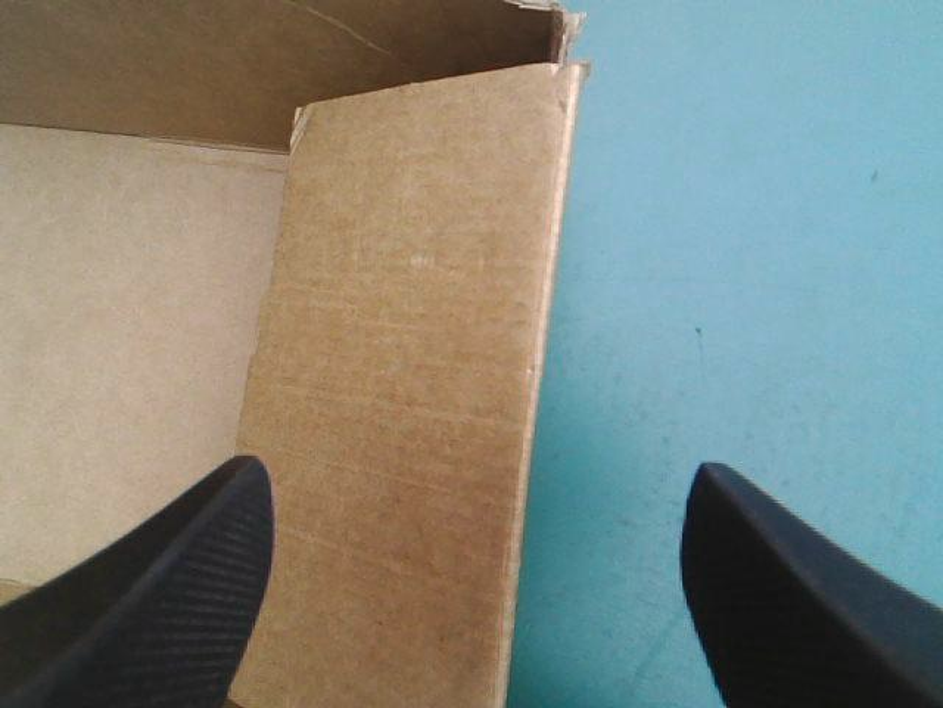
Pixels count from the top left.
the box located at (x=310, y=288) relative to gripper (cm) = left by 4.3, then up by 1.3, then forward by 7.9
